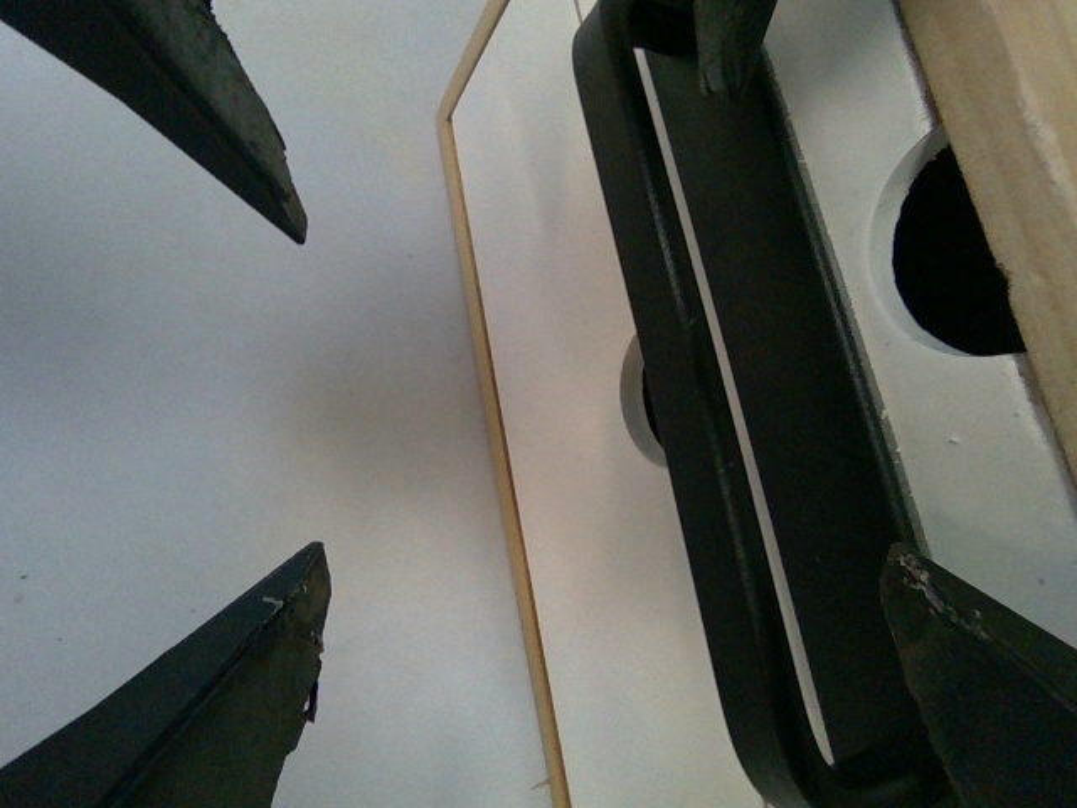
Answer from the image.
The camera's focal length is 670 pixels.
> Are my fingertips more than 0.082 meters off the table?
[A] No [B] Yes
[B]
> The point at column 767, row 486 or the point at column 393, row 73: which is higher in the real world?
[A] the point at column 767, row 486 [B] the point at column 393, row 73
[A]
